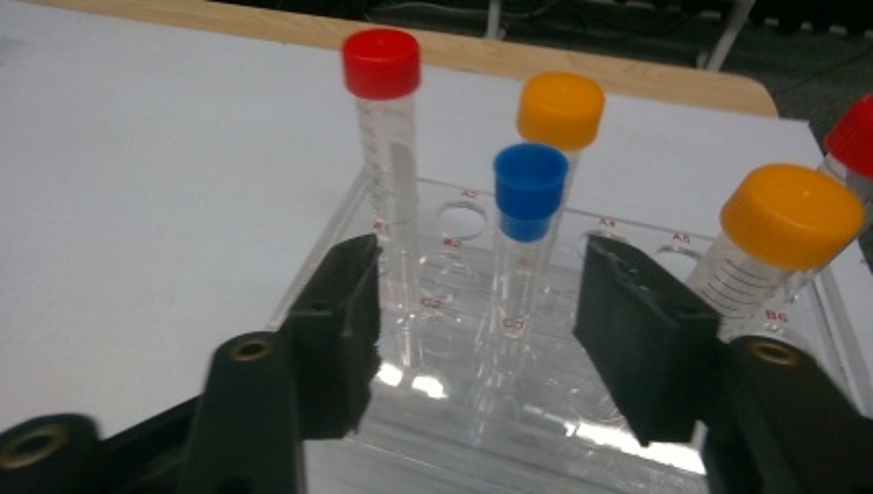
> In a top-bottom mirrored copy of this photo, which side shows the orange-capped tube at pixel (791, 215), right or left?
right
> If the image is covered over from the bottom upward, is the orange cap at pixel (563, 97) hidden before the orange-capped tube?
no
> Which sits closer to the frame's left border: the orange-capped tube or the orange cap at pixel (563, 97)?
the orange cap
